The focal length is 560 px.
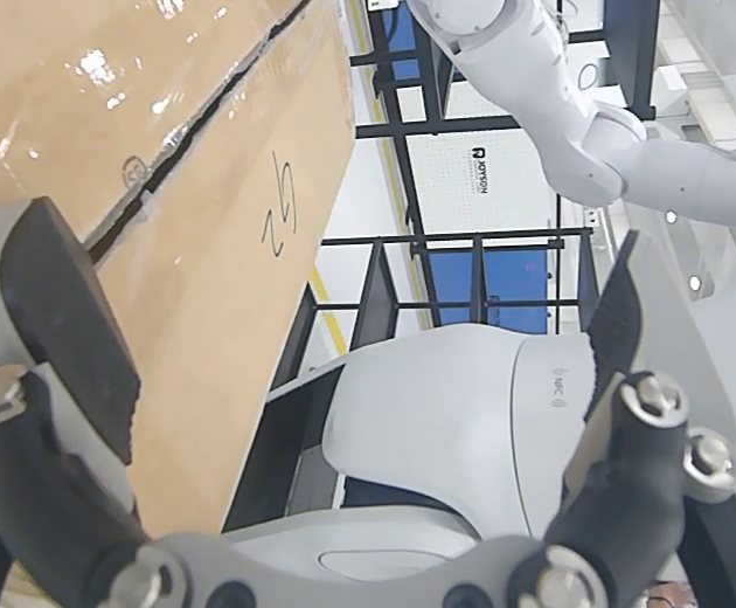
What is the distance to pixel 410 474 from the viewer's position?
20.73 inches

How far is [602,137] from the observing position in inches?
24.32

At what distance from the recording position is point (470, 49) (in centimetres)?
55.3

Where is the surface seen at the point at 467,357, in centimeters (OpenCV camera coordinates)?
(9.5, 5.0, 55.1)

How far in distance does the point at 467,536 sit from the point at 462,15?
0.479 meters

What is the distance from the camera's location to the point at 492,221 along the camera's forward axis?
3604mm

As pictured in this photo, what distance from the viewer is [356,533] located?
570mm

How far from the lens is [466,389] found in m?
0.528

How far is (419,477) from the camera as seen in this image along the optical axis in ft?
1.713

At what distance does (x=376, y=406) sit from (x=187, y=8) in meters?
0.451

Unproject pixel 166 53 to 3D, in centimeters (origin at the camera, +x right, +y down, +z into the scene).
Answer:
(-6.2, -7.6, 16.0)

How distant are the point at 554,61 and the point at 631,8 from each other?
400mm

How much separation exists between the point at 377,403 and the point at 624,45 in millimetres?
739

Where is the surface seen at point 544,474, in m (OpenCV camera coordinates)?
(0.145, 0.138, 0.485)

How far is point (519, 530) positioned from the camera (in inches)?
19.68

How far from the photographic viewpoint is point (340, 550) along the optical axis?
0.585 metres
